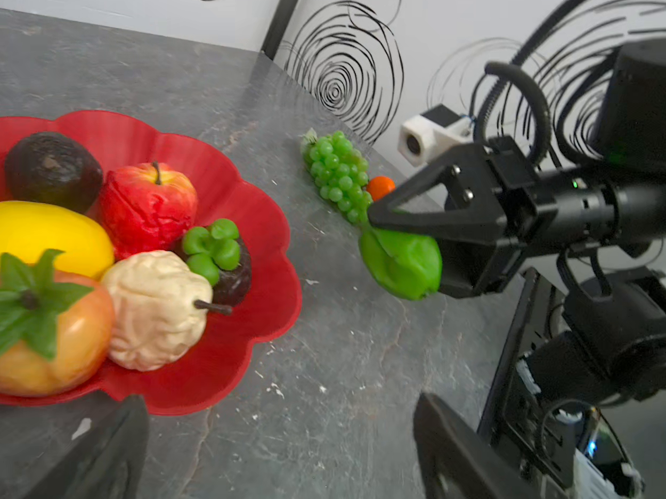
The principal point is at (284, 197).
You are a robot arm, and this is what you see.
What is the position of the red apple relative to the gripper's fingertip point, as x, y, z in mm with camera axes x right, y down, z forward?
(-91, -57, 152)
